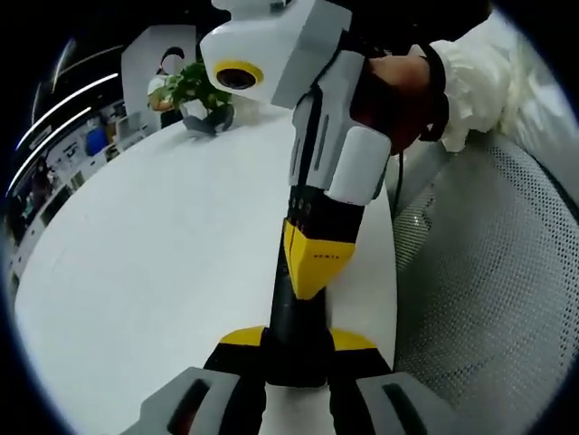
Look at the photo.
What's the depth of pixel (313, 264) in this frame?
10.0 centimetres
depth of pixel (379, 76)
6.7 centimetres
closer to camera: pixel (141, 210) or pixel (249, 78)?
Pixel (249, 78)
What distance is pixel (195, 341) from the camera at?
11.3 centimetres
What distance separates pixel (141, 210) from pixel (249, 78)?
27.0 centimetres
Camera-to-pixel (181, 226) range?
20.2 centimetres
How far off is pixel (270, 232) from pixel (181, 226)?
11.4 centimetres
Looking at this photo, what's the depth of pixel (270, 232)?
19.5 centimetres
